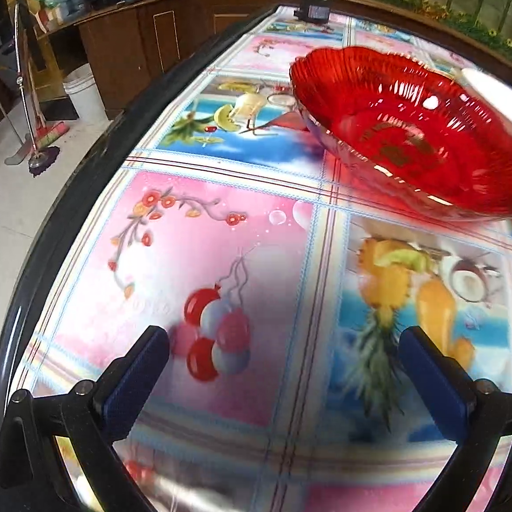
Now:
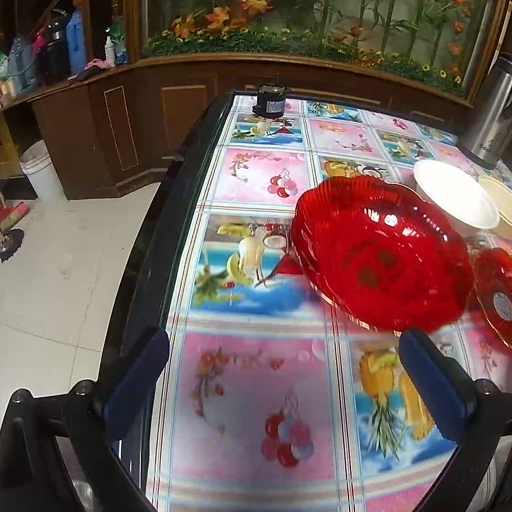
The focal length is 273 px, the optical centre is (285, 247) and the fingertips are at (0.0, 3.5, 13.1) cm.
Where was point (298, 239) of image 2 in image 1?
[302, 90]
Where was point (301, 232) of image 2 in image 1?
[307, 83]
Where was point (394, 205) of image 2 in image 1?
[436, 88]
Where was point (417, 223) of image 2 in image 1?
[464, 116]
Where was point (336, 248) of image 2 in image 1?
[353, 116]
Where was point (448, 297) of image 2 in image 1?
[498, 199]
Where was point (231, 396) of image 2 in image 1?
[158, 249]
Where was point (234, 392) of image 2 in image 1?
[164, 244]
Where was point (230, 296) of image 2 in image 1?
[207, 139]
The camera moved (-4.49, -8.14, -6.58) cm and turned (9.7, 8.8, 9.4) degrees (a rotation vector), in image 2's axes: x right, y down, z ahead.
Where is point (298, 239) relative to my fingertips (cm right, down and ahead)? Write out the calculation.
Match in image 1: (302, 90)
Lens distortion: too large to triangulate
Estimated depth ≈ 24.2 cm
Right of the camera = (x - centre x) * depth / focal length = (298 - 285) * 24.2 / 273 = 1.2 cm
Down from the camera = (y - centre y) * depth / focal length = (239 - 247) * 24.2 / 273 = -0.7 cm
Offset = (right, down, depth) - fingertips = (1.2, -0.7, 24.2) - (0.0, 3.5, 13.1) = (1.2, -4.2, 11.1) cm
Would the fingertips close on that exact spot? no
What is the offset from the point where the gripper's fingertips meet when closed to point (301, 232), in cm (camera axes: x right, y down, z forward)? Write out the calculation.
Match in image 1: (307, 83)
Lens distortion: too large to triangulate
Estimated depth ≈ 24.5 cm
Right of the camera = (x - centre x) * depth / focal length = (301 - 285) * 24.5 / 273 = 1.4 cm
Down from the camera = (y - centre y) * depth / focal length = (232 - 247) * 24.5 / 273 = -1.3 cm
Offset = (right, down, depth) - fingertips = (1.4, -1.3, 24.5) - (0.0, 3.5, 13.1) = (1.4, -4.8, 11.4) cm
Would the fingertips close on that exact spot? no
